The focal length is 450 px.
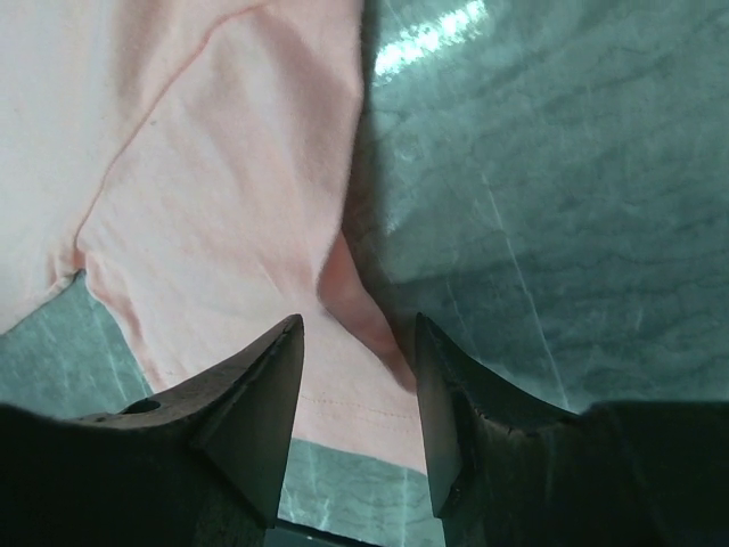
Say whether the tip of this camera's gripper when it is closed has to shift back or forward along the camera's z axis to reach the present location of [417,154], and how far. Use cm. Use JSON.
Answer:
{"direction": "back", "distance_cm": 2.3}

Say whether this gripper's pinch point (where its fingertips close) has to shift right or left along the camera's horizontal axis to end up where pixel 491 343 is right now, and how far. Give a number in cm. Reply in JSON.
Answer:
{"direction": "right", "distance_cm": 4.2}

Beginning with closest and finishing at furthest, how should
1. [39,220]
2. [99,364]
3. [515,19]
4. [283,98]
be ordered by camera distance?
[515,19] → [283,98] → [39,220] → [99,364]

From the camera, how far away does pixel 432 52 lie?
11.2 cm

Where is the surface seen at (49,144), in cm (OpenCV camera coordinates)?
(-15.7, -6.2, 21.5)

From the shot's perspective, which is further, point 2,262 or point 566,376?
point 2,262

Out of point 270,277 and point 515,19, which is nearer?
point 515,19

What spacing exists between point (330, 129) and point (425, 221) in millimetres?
38

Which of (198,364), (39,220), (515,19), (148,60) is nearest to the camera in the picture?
(515,19)

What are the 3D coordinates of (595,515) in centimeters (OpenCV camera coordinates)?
(1.7, 1.9, 3.5)

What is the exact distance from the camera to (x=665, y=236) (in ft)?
0.344

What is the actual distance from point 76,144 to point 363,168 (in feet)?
0.498

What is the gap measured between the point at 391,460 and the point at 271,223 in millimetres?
106

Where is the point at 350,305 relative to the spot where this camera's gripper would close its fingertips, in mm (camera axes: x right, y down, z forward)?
(-3, -7, 1)

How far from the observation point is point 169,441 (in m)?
0.054

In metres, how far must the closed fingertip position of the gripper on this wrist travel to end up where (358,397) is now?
0.043

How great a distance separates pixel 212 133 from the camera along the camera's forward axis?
0.160 m

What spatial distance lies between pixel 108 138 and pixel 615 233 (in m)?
0.197

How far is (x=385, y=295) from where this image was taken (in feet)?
0.504

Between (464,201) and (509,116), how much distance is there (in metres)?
0.025

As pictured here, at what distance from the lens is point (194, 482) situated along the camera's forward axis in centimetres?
6.2

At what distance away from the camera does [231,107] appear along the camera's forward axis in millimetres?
151

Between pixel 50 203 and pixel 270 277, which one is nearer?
pixel 270 277

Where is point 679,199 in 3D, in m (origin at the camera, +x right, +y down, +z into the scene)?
(0.069, -0.016, 0.100)

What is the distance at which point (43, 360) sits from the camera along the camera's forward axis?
1.155 feet

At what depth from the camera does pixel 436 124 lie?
12.0 cm

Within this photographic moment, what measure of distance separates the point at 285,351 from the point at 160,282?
0.129 meters
